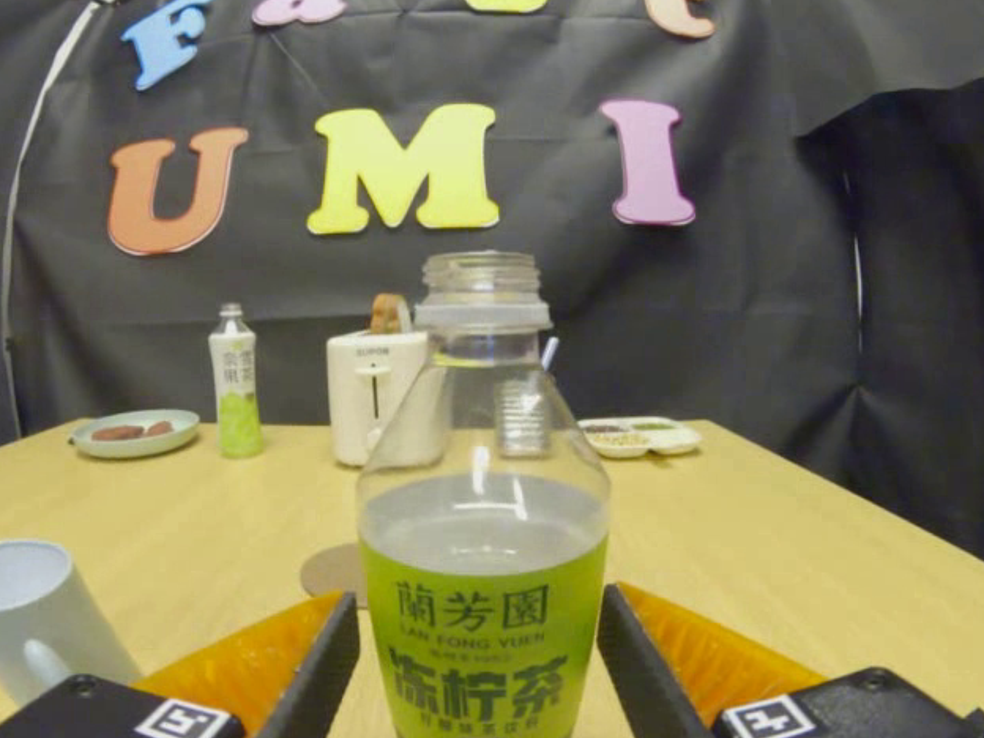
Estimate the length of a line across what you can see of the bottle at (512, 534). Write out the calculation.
Actual span ~ 6.0 cm
Endpoints: (360, 534), (606, 534)
Span in pixels = 606 - 360 = 246 px
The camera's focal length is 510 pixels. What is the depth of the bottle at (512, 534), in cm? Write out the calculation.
Depth = focal length * actual span / span in pixels = 510 * 6.0 / 246 = 12.4 cm
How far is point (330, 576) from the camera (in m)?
0.313
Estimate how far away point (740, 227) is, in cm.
80.4
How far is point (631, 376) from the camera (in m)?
0.862
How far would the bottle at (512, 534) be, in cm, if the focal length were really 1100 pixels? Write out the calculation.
Depth = focal length * actual span / span in pixels = 1100 * 6.0 / 246 = 26.8 cm
